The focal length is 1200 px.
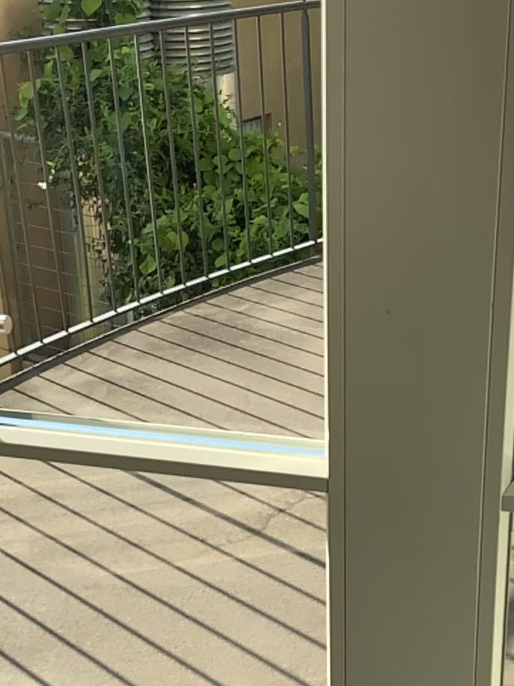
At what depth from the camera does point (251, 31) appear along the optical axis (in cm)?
417

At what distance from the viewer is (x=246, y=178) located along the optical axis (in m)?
4.18

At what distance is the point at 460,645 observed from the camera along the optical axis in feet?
3.71

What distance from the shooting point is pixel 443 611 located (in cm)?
113

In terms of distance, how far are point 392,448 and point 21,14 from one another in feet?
7.38

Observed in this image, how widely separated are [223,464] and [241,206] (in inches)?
121

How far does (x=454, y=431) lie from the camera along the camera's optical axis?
1.06 metres

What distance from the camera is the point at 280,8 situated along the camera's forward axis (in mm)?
4179

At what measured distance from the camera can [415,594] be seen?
3.69ft

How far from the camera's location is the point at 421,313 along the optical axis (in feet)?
3.37

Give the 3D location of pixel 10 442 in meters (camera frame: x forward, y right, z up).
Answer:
(1.23, -0.25, -0.10)

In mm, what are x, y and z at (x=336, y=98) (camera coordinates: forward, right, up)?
(1008, 66, 202)

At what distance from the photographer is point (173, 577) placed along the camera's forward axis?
2632mm

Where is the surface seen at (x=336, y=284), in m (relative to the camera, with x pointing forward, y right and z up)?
(1.03, 0.07, 0.05)
